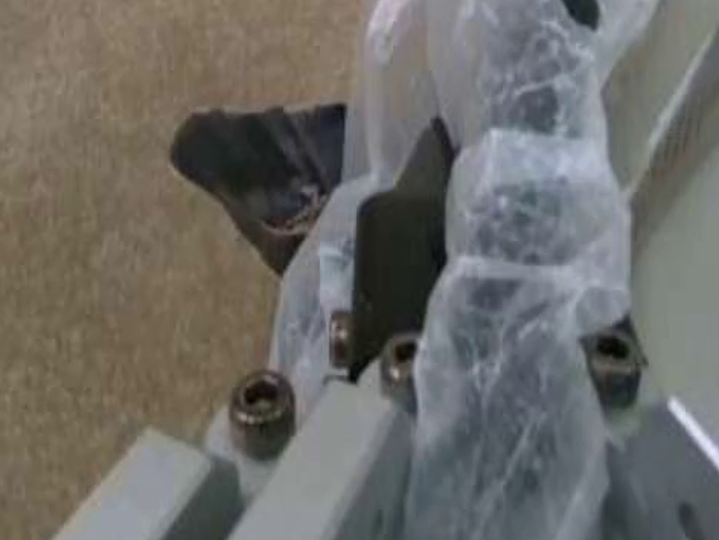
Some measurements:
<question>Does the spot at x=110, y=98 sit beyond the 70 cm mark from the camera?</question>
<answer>Nope</answer>
